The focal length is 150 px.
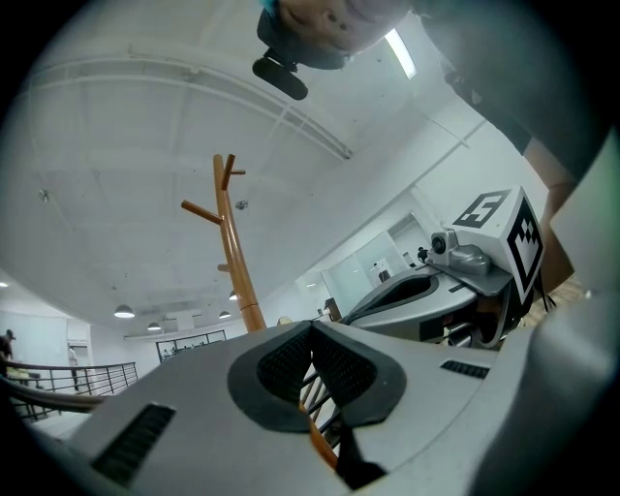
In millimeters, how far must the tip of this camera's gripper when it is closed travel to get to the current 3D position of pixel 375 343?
51

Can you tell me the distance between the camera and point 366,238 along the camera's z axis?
4330 millimetres

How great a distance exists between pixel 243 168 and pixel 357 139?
6.973 ft

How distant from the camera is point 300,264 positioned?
3.56 meters

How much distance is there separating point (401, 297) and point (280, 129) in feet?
8.37

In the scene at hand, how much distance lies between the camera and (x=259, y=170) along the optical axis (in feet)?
7.57

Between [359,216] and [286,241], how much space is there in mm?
1992

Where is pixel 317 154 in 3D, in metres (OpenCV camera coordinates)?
(0.140, -1.766, 2.449)

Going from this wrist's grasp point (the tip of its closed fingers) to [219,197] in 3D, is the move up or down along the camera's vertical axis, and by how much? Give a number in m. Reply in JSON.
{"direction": "up", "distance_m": 0.181}

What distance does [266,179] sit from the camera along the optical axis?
2.53m

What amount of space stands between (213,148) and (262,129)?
75.9 cm

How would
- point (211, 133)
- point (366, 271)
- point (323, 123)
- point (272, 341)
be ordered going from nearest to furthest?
point (272, 341) < point (211, 133) < point (323, 123) < point (366, 271)

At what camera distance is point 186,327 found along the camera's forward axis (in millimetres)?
4550

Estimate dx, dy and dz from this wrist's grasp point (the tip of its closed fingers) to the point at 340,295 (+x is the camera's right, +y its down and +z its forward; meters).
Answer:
(1.068, 1.590, 4.818)

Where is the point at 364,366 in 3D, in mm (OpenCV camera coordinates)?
(25, 55, 55)

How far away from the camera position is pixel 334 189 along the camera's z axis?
109.76 inches

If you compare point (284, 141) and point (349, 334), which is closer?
point (349, 334)

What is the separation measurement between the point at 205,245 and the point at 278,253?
6.174 feet

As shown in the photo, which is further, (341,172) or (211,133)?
(341,172)

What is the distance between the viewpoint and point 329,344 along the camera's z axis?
8.1cm

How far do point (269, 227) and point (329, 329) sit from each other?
3.84 meters

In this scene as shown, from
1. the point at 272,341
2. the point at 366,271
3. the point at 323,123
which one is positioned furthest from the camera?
the point at 366,271

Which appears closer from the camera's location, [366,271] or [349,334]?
[349,334]

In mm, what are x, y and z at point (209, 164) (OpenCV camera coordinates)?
(-1542, -1313, 1816)

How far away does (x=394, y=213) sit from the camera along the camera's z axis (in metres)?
3.63

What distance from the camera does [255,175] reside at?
7.721 feet

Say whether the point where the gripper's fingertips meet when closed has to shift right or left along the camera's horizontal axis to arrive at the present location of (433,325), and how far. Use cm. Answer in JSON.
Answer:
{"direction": "right", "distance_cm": 7.7}
